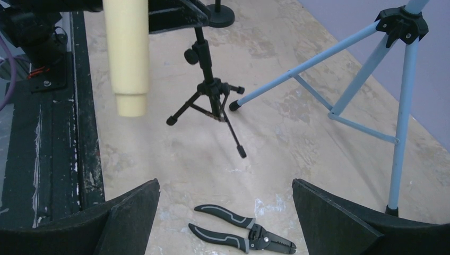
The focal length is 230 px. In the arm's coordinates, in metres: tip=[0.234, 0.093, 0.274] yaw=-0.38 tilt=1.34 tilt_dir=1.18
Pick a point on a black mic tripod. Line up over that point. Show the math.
Black mic tripod: pixel (211, 87)
Where the gripper would land: (213, 248)
Offset right in the image ≈ -0.014 m
Offset up in the image ≈ 0.191 m
Image right, in the arm's axes = (cos(yaw), sin(yaw)) = (cos(-0.38), sin(-0.38)) = (0.929, -0.371)
Image up, in the arm's axes = (-sin(yaw), cos(yaw)) = (0.371, 0.929)
Move = offset right · image right + offset up · image up = -0.014 · (0.929, -0.371) + 0.191 · (0.371, 0.929) = (0.058, 0.183) m
Target = tip + move = (0.234, 0.093) + (0.058, 0.183) = (0.292, 0.276) m
Length of the move = √(0.058² + 0.183²) = 0.192 m
Already lined up (within 0.02 m)? 0.192 ≥ 0.02, so no
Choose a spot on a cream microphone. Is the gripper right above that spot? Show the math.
Cream microphone: pixel (126, 11)
Where the gripper would land: (213, 248)
Offset right in the image ≈ -0.078 m
Offset up in the image ≈ 0.117 m
Image right, in the arm's axes = (cos(yaw), sin(yaw)) = (cos(-0.38), sin(-0.38)) = (0.929, -0.371)
Image up, in the arm's axes = (-sin(yaw), cos(yaw)) = (0.371, 0.929)
Move = offset right · image right + offset up · image up = -0.078 · (0.929, -0.371) + 0.117 · (0.371, 0.929) = (-0.029, 0.138) m
Target = tip + move = (0.234, 0.093) + (-0.029, 0.138) = (0.205, 0.231) m
Length of the move = √((-0.029)² + 0.138²) = 0.141 m
Lined up (within 0.02 m)? 0.141 ≥ 0.02, so no
